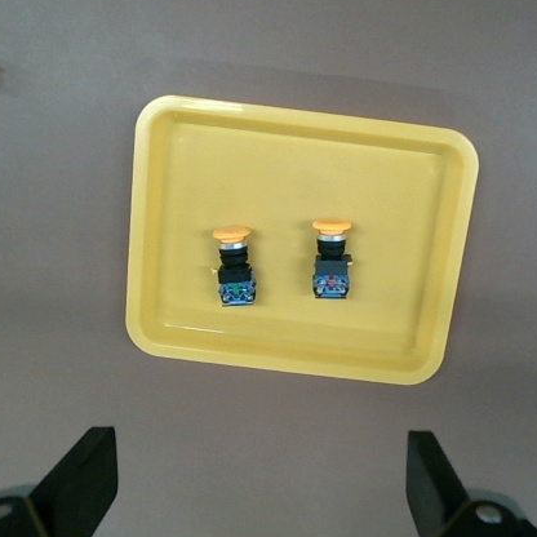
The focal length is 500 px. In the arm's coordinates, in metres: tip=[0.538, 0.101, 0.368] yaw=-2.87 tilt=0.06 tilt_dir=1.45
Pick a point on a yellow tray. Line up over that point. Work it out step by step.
Yellow tray: at (269, 169)
Where the gripper would land: (294, 258)
Gap right in the image ≈ -0.025 m
Gap up in the image ≈ 0.093 m
Image right, in the arm's axes = (cos(yaw), sin(yaw)) = (cos(-2.87), sin(-2.87)) = (-0.963, -0.268)
Image up, in the arm's axes = (-sin(yaw), cos(yaw)) = (0.268, -0.963)
Move = gap right × image right + gap up × image up = -0.025 × (-0.963, -0.268) + 0.093 × (0.268, -0.963) = (0.049, -0.083) m
New position = tip + move = (0.538, 0.101) + (0.049, -0.083) = (0.587, 0.018) m
Length of the move = √(0.049² + (-0.083)²) = 0.096 m
Lined up before the move (within 0.02 m)? 0.096 ≥ 0.02, so no
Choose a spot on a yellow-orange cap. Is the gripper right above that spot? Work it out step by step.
Yellow-orange cap: at (233, 234)
Where the gripper would land: (294, 258)
Gap right in the image ≈ -0.062 m
Gap up in the image ≈ 0.029 m
Image right, in the arm's axes = (cos(yaw), sin(yaw)) = (cos(-2.87), sin(-2.87)) = (-0.963, -0.268)
Image up, in the arm's axes = (-sin(yaw), cos(yaw)) = (0.268, -0.963)
Move = gap right × image right + gap up × image up = -0.062 × (-0.963, -0.268) + 0.029 × (0.268, -0.963) = (0.067, -0.011) m
New position = tip + move = (0.538, 0.101) + (0.067, -0.011) = (0.605, 0.090) m
Length of the move = √(0.067² + (-0.011)²) = 0.068 m
Lined up (within 0.02 m)? 0.068 ≥ 0.02, so no
